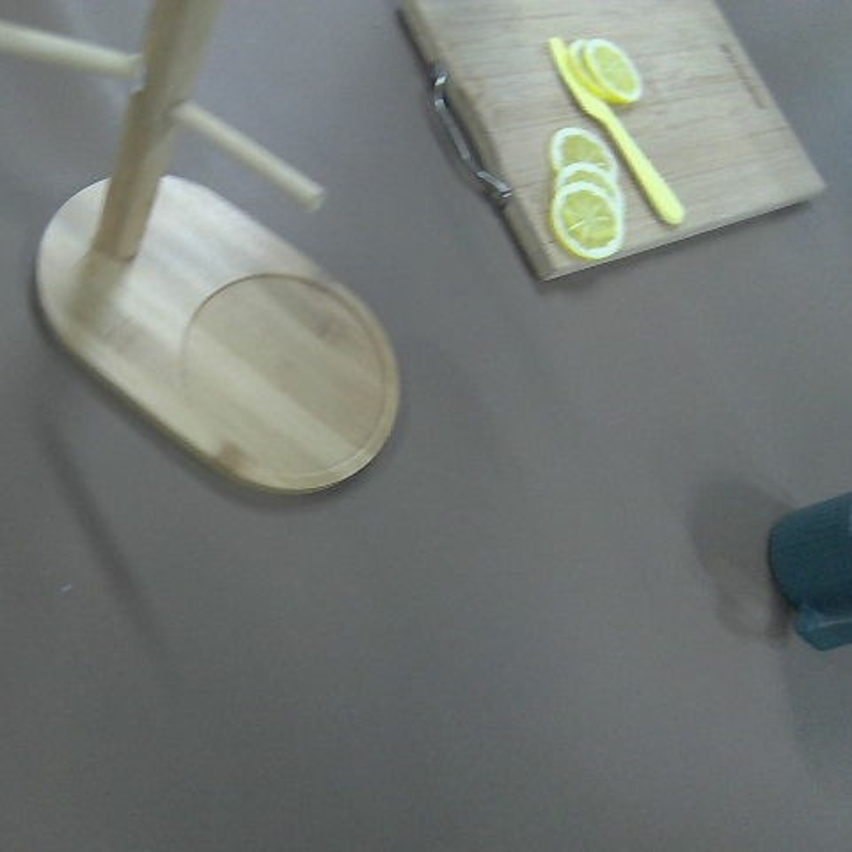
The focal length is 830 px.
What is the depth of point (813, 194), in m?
0.698
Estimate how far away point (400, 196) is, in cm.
54.7
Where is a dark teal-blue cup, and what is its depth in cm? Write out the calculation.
Pixel: (833, 549)
Endpoints: (831, 499), (831, 646)
Size in pixels = 646 − 499 = 147 px
True size ≈ 9.3 cm
Distance from the camera = focal length × true size ÷ size in pixels = 830 × 9.3 ÷ 147 = 52.5 cm
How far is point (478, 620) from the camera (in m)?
0.459
